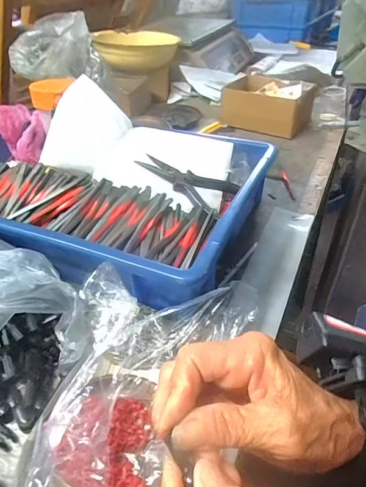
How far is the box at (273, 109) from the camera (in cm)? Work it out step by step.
Edges: (221, 95), (311, 112)
Physical size across the view: about 17.5 cm
Size in pixels = sqrt((311 - 221)^2 + (112 - 95)^2) = 92 px
Focal length: about 370 px
Distance from the camera = focal length * physical size / size in pixels = 370 * 17.5 / 92 = 70.4 cm
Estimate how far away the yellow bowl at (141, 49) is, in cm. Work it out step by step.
Edges: (91, 41), (179, 42)
Physical size across the view: about 19.5 cm
Size in pixels = sqrt((179 - 91)^2 + (42 - 41)^2) = 88 px
Distance from the camera = focal length * physical size / size in pixels = 370 * 19.5 / 88 = 82.0 cm
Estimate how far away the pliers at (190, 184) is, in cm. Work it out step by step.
Edges: (134, 162), (235, 194)
Physical size across the view: about 14.2 cm
Size in pixels = sqrt((235 - 134)^2 + (194 - 162)^2) = 106 px
Distance from the camera = focal length * physical size / size in pixels = 370 * 14.2 / 106 = 49.6 cm
